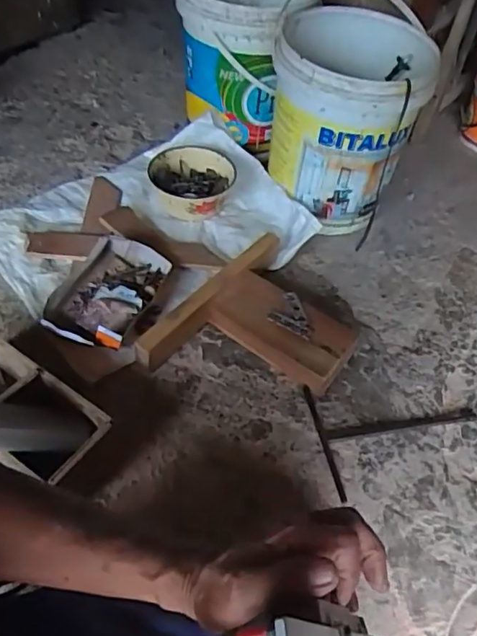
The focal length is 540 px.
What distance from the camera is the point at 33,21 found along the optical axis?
4.845 feet

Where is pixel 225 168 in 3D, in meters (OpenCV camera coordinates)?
(-0.028, -0.323, 1.147)

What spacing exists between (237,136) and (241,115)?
5.2 centimetres

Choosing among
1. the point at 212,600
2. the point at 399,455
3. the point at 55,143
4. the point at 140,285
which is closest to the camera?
the point at 212,600

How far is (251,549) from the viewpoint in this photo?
1.187ft

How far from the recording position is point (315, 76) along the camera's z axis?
0.882m

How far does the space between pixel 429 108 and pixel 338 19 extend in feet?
1.483

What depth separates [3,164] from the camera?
119.4 centimetres

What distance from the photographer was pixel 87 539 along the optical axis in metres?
0.396

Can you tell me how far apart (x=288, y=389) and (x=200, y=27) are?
0.718m

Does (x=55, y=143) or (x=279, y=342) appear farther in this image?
(x=55, y=143)

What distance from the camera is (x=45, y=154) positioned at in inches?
48.11

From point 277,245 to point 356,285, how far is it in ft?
0.608

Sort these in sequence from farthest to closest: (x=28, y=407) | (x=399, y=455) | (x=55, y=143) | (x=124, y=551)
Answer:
(x=55, y=143) → (x=399, y=455) → (x=28, y=407) → (x=124, y=551)

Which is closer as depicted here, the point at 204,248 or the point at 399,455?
the point at 399,455

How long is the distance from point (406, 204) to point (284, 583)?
108.5 cm

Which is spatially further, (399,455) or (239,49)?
(239,49)

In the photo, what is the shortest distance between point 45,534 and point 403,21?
106.8cm

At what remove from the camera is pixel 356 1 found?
3.461ft

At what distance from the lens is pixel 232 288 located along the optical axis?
96.0cm

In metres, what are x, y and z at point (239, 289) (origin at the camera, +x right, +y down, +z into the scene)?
(0.003, -0.052, 0.962)

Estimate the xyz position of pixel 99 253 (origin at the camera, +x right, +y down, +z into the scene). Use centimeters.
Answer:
(-26.0, -12.2, 101.3)

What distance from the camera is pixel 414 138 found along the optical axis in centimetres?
137.6
